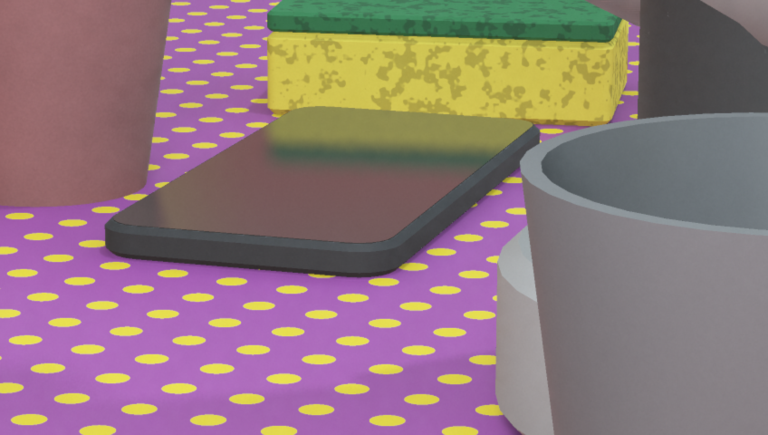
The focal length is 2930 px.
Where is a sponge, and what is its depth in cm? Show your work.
Pixel: (449, 58)
Edge pixels: (267, 62), (627, 62)
Span in pixels = 627 - 267 = 360 px
Physical span: about 11.0 cm
Distance from the camera = focal length * physical span / span in pixels = 2930 * 11.0 / 360 = 89.5 cm
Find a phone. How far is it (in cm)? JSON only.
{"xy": [325, 192], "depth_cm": 72.9}
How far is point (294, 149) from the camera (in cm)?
77.7
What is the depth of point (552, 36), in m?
0.842
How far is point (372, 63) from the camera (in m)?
0.852
